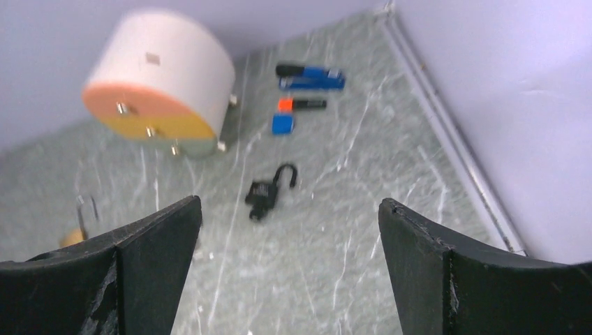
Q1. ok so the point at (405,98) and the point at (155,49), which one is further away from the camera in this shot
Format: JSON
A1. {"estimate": "point at (405,98)"}

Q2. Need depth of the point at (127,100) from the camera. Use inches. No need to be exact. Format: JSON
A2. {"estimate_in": 19}

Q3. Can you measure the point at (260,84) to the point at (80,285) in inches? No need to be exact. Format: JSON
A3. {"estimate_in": 28}

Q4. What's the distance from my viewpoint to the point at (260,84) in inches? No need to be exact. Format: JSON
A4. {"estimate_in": 29}

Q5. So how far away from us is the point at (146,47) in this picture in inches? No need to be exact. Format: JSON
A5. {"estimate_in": 20}

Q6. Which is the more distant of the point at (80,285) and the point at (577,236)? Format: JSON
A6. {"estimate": "point at (577,236)"}

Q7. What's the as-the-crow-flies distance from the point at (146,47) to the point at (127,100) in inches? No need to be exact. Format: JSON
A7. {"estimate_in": 4}

